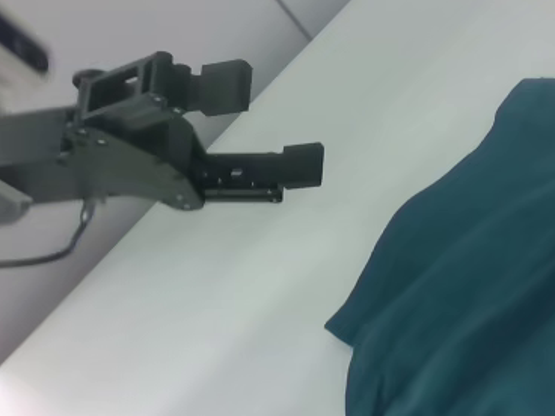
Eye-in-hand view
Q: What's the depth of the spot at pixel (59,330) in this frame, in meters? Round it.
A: 0.73 m
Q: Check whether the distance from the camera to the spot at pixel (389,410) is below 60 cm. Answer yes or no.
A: Yes
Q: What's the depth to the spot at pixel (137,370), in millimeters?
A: 611 mm
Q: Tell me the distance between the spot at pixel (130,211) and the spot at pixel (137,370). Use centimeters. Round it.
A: 21 cm
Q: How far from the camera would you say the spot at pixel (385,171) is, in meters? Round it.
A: 0.57 m
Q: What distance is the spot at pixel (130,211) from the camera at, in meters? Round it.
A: 0.79 m
